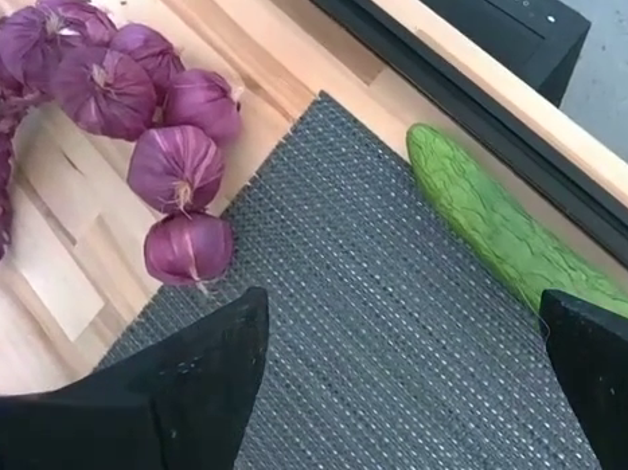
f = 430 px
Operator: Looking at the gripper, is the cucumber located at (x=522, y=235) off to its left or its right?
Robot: My answer: right.
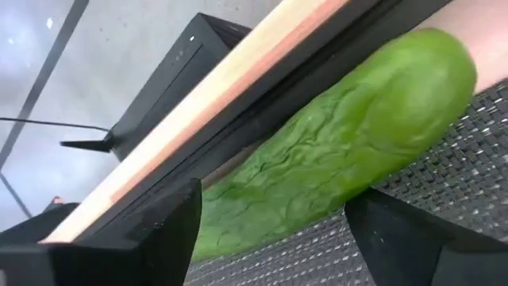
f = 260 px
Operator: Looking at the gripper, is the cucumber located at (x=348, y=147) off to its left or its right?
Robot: My answer: right.
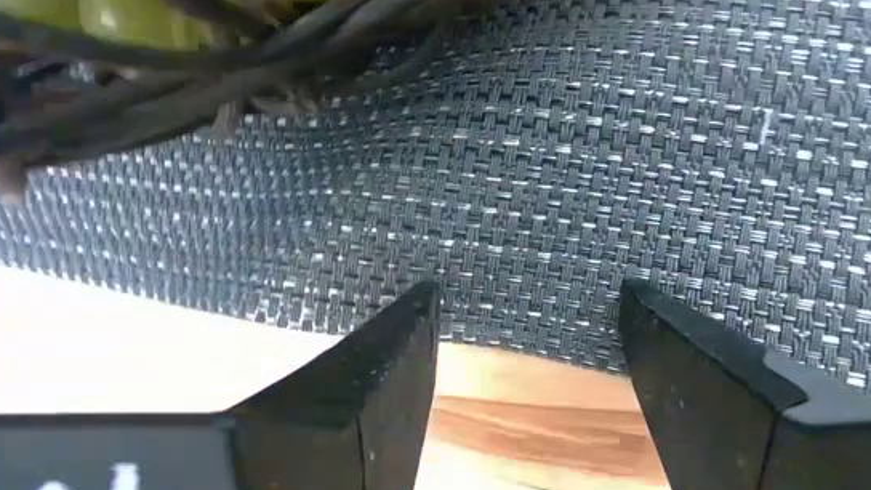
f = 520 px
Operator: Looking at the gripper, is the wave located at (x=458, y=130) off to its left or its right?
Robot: My answer: left.
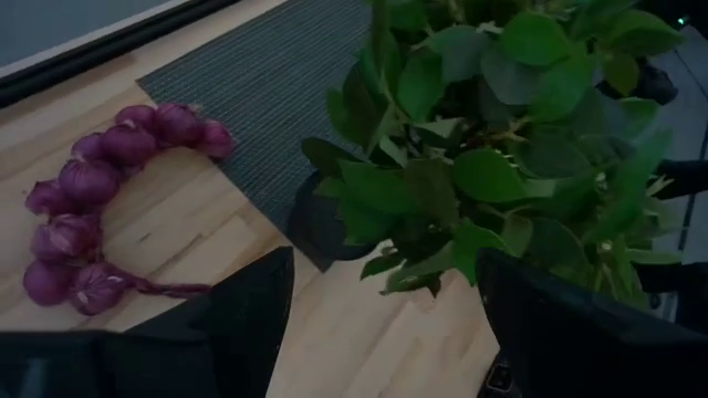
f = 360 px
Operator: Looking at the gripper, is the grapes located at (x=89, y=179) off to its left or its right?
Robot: My answer: left.
